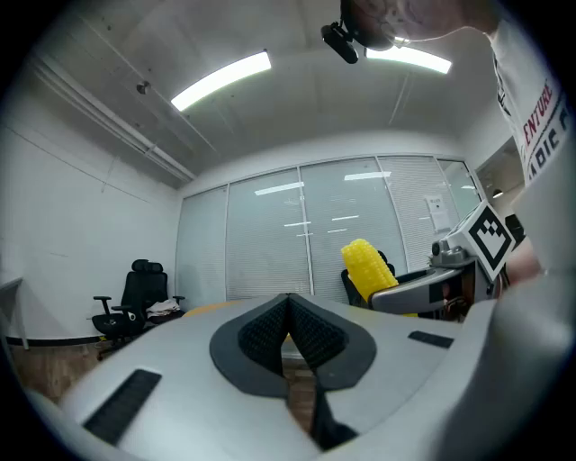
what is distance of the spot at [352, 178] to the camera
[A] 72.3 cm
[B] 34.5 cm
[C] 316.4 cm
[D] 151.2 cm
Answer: [D] 151.2 cm
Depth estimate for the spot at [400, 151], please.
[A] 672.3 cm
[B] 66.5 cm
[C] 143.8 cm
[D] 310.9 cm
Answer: [C] 143.8 cm
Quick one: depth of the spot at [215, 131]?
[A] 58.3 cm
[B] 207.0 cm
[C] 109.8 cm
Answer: [B] 207.0 cm
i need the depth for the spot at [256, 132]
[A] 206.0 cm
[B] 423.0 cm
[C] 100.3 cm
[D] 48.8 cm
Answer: [A] 206.0 cm
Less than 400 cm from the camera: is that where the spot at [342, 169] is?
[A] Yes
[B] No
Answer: [A] Yes
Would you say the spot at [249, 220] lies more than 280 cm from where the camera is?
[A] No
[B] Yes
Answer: [A] No
